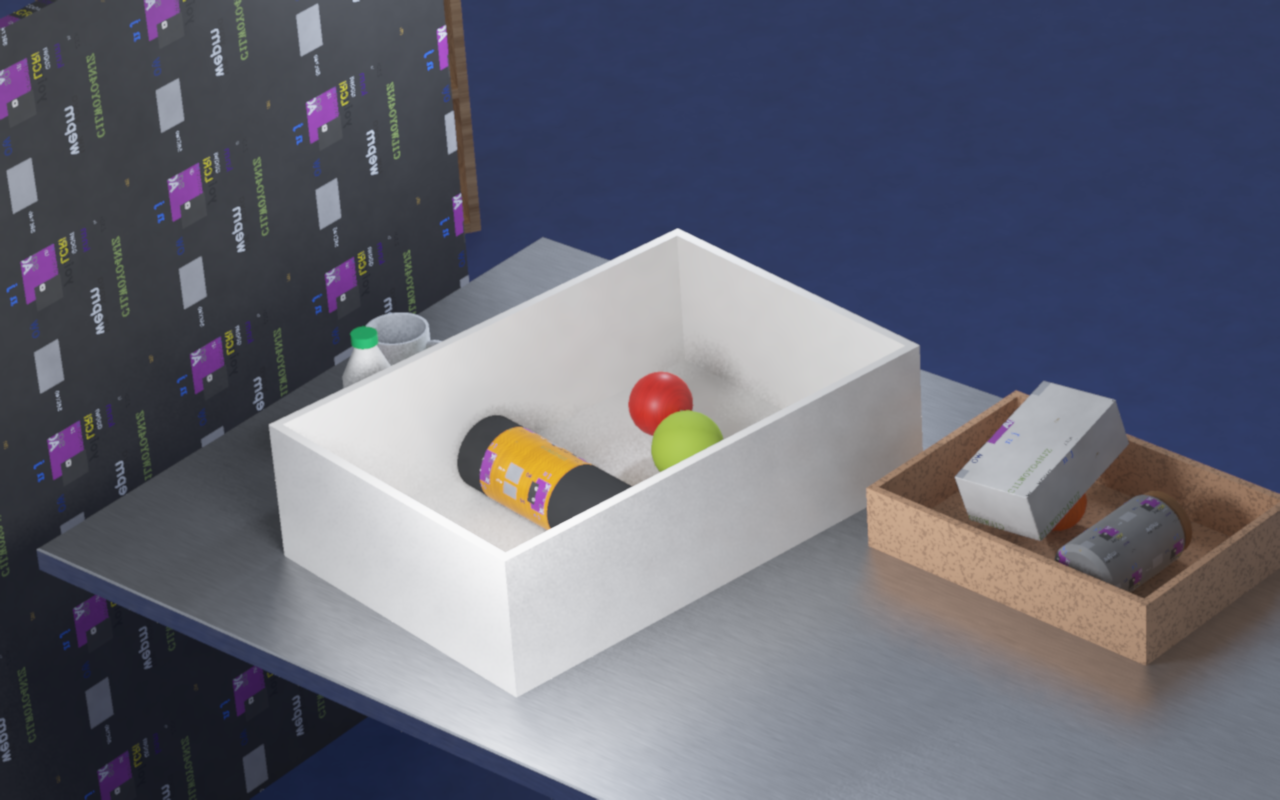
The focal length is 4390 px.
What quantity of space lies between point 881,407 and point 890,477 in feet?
0.296

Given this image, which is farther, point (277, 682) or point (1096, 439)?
point (277, 682)

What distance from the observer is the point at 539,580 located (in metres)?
4.569

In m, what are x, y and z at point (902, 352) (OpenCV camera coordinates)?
(0.289, -0.052, 4.840)

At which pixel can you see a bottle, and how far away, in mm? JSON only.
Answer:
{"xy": [531, 473], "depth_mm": 4841}

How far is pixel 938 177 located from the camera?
6914 millimetres

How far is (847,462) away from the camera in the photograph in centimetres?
483.9

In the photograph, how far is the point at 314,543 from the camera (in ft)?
15.791

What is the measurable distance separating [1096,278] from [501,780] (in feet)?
4.900

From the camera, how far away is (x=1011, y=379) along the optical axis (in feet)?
20.885

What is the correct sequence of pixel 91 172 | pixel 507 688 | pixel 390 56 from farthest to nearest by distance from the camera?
pixel 390 56
pixel 91 172
pixel 507 688

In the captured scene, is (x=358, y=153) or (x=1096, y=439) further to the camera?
(x=358, y=153)

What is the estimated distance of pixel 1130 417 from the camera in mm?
6255

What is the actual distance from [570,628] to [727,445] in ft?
0.862

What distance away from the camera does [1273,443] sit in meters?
6.171

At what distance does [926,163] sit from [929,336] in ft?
1.798

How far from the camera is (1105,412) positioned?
475.1 centimetres

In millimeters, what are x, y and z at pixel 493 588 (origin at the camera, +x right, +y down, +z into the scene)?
(-152, 196, 4560)
